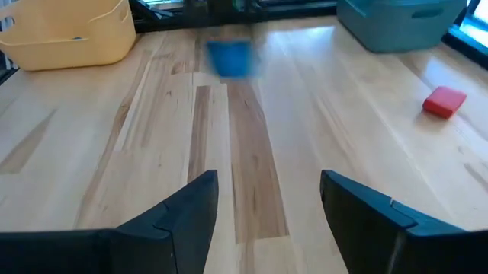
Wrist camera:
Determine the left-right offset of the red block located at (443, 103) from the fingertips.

right: 8.0 inches

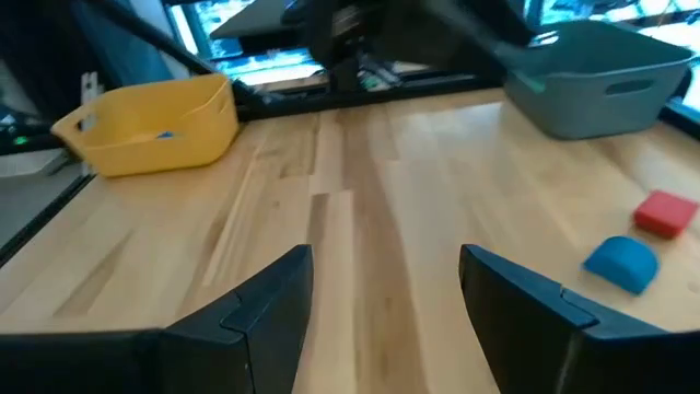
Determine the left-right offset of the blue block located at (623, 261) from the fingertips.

right: 6.8 inches

